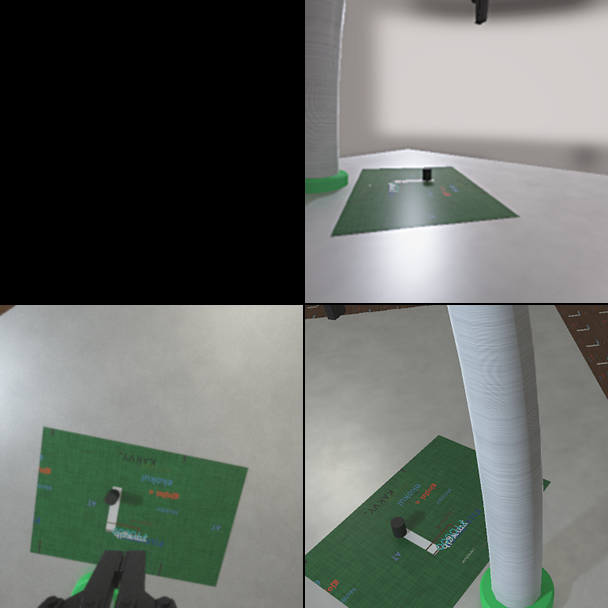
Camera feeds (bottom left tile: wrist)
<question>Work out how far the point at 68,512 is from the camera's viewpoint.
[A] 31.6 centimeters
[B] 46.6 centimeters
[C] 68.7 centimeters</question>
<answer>B</answer>
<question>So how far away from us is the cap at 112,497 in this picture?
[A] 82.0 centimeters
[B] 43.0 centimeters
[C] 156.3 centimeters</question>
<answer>B</answer>
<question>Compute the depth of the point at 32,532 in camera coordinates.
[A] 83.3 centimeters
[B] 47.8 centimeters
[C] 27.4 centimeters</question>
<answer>B</answer>
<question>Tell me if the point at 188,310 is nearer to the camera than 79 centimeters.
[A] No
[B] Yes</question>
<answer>B</answer>
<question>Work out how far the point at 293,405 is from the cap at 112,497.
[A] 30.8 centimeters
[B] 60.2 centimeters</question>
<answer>A</answer>
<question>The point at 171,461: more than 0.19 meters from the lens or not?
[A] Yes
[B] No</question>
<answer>A</answer>
